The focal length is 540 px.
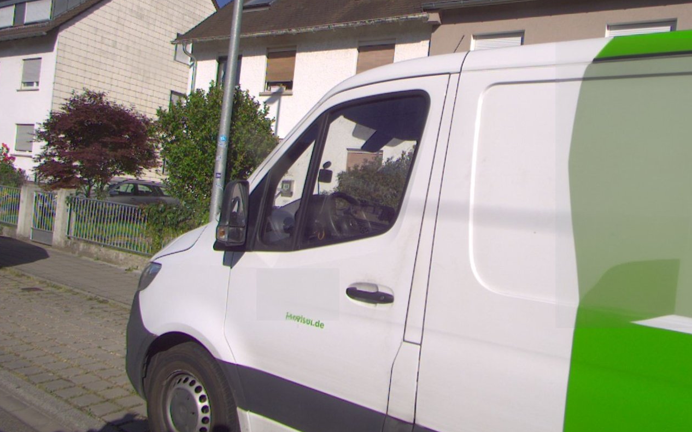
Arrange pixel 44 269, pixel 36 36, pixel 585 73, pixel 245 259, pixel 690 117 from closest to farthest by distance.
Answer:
pixel 690 117, pixel 585 73, pixel 245 259, pixel 44 269, pixel 36 36

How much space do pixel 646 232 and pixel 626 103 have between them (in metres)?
0.43

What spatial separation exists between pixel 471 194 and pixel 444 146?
237 mm

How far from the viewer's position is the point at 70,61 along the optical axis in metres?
23.7

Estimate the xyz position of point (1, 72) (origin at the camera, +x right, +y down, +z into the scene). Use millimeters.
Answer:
(-15568, -6291, 25981)

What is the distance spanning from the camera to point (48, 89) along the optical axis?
23.4m

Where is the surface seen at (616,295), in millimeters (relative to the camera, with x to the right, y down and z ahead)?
(908, 257, 1735)

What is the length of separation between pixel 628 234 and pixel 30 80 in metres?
27.6

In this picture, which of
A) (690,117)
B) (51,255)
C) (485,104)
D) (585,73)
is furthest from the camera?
(51,255)

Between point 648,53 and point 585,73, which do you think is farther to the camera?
point 585,73

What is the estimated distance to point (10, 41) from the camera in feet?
83.6

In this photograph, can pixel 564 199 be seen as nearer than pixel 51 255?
Yes

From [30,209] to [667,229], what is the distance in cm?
1244

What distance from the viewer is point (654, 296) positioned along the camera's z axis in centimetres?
168

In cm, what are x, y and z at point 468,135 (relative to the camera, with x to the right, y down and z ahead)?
(50, -31, 214)

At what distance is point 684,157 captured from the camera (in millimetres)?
1663

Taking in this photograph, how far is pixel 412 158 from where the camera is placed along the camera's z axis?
2.29 meters

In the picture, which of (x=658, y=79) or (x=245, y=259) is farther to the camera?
(x=245, y=259)

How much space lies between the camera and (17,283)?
7453 millimetres

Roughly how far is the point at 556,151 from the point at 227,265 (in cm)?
171

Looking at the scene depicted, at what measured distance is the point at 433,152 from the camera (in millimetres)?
2219

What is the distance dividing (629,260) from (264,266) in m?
1.63

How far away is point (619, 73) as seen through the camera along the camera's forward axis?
183 cm
